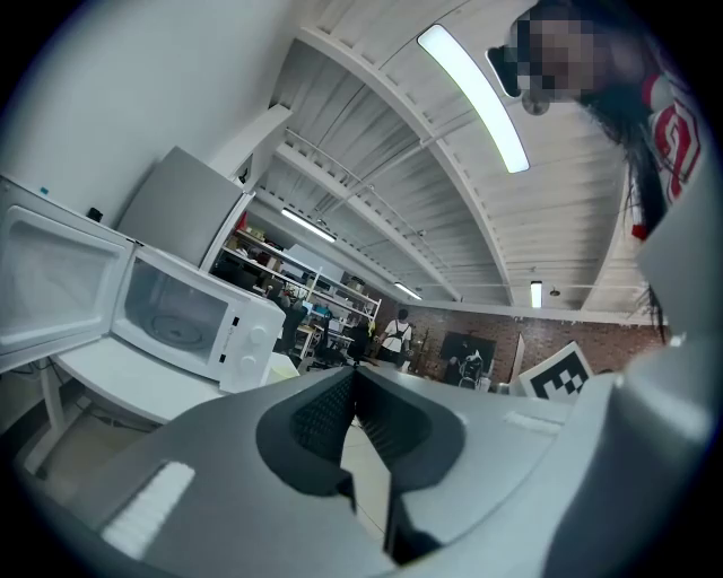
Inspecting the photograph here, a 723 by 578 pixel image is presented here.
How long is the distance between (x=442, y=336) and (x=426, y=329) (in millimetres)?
461

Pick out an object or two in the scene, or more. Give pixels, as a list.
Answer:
- microwave [193, 329]

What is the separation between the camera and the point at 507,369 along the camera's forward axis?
260.9 cm

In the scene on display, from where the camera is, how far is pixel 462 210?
6.151 feet

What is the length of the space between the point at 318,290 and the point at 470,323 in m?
3.646

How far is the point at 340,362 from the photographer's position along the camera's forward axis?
3.025 m

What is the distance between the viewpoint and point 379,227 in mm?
2563

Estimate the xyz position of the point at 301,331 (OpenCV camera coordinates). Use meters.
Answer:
(-0.935, 0.703, 2.578)

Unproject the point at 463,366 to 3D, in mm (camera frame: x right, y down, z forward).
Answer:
(2156, 1653, 3045)

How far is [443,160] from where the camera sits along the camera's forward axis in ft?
4.009

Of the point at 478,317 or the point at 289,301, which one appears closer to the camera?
the point at 289,301

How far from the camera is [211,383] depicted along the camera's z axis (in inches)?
11.62

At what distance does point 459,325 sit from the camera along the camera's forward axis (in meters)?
3.716

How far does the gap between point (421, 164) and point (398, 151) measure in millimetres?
283

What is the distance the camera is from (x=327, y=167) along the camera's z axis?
198.7 cm

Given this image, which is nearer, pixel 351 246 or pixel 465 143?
pixel 465 143

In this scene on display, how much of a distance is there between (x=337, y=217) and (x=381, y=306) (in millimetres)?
2452

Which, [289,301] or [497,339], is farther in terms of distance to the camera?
[497,339]
